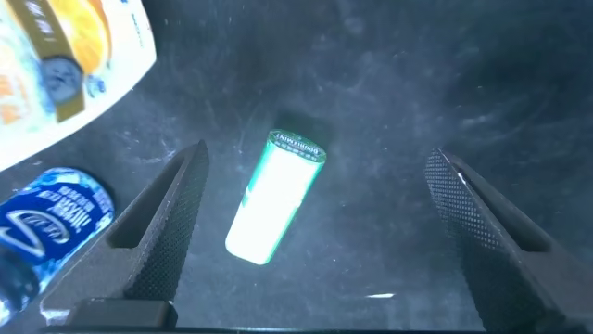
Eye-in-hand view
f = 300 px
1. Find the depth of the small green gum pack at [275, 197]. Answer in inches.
6.2
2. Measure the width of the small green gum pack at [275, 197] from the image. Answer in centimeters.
3.0
